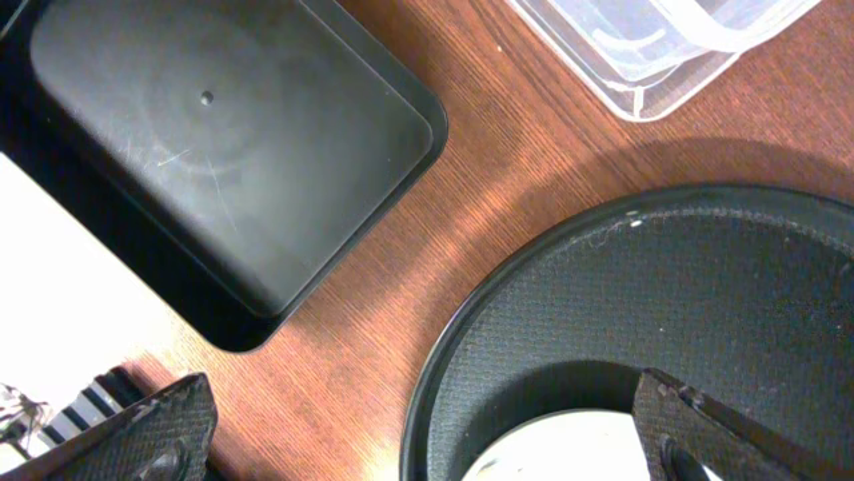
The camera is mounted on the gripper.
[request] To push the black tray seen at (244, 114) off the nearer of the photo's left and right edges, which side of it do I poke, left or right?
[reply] right
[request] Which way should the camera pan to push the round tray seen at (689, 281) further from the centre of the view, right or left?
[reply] left
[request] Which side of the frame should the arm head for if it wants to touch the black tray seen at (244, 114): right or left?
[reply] left
